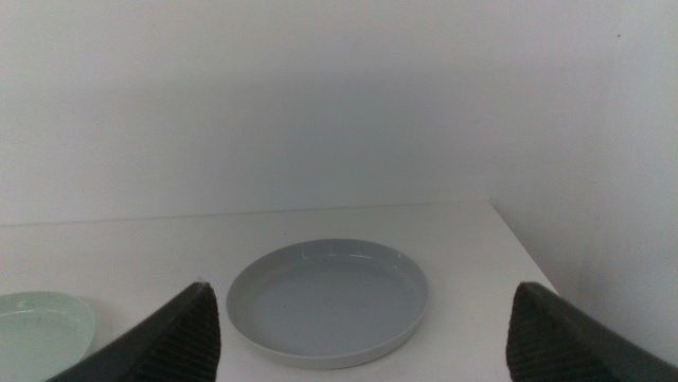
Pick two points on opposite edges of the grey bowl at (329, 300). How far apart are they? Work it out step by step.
True size ≈ 18.1 cm
Edges: (227, 304), (428, 304)
Size in pixels = 428 - 227 = 201 px
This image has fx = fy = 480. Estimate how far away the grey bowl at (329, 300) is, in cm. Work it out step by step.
Depth = focal length · true size / size in pixels = 480 · 18.1 / 201 = 43.2 cm
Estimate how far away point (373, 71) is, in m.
0.601
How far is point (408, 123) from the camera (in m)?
0.628
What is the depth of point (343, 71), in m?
0.601
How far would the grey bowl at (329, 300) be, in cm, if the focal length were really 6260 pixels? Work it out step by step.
Depth = focal length · true size / size in pixels = 6260 · 18.1 / 201 = 563.7 cm
